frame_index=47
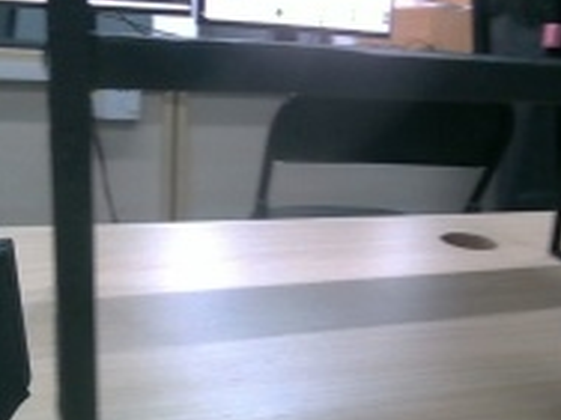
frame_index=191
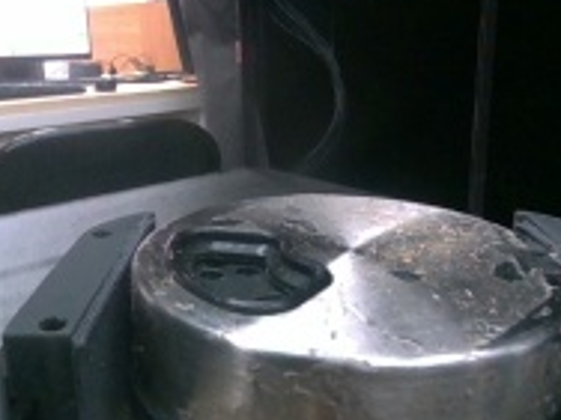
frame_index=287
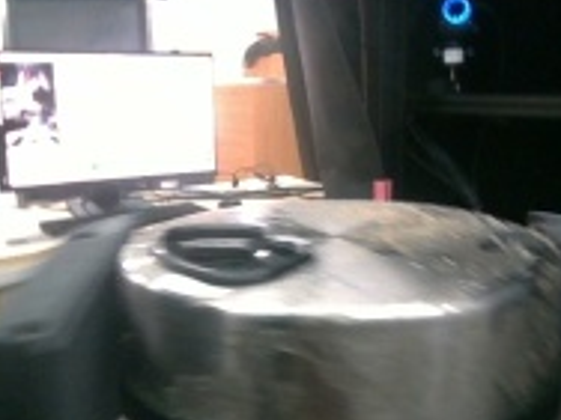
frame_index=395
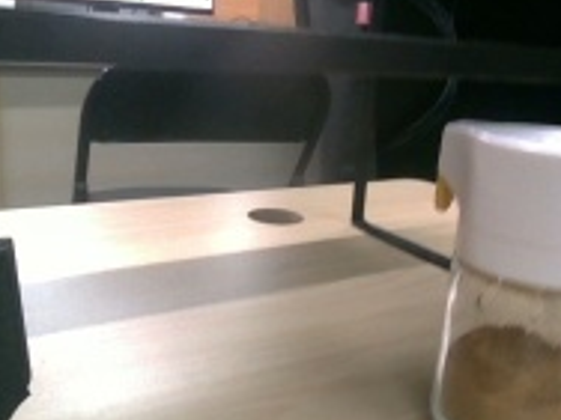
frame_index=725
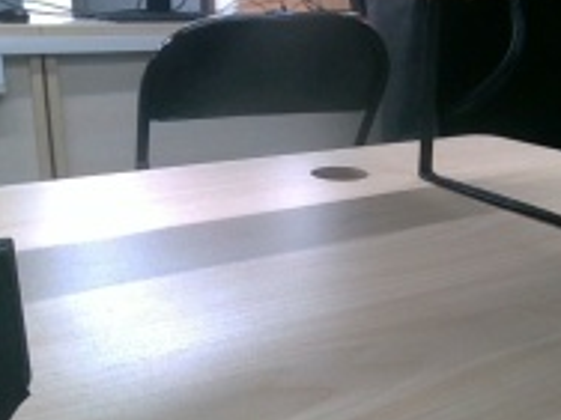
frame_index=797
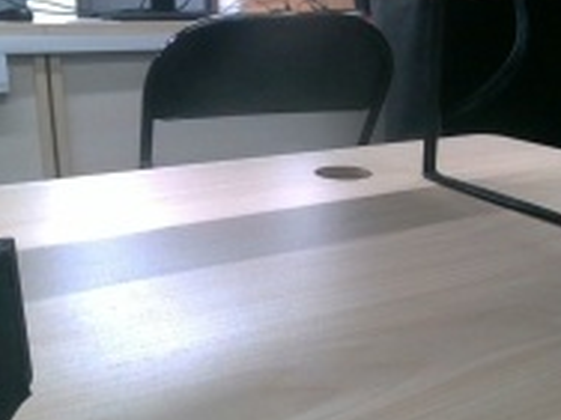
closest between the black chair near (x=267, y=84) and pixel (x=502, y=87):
the black chair near (x=267, y=84)
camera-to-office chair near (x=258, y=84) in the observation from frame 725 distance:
1118 mm
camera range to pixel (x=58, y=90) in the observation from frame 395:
1645 mm
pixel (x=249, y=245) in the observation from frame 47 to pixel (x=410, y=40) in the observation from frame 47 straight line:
1848 mm
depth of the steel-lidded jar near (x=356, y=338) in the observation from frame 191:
68 mm
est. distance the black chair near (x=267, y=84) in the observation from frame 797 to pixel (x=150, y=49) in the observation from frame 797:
665 mm
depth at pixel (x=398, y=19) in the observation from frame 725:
1679 mm
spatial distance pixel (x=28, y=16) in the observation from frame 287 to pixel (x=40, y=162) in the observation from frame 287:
1415 mm
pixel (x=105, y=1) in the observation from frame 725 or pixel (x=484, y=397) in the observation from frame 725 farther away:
pixel (x=105, y=1) in the observation from frame 725
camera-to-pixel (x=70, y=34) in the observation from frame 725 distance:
1581 mm
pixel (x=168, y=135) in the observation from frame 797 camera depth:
1775 mm
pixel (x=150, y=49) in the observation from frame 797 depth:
1673 mm
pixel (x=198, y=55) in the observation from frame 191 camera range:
1645 mm
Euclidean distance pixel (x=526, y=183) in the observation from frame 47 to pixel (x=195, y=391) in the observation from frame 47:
1460 mm
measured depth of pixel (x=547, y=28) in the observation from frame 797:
1568 mm
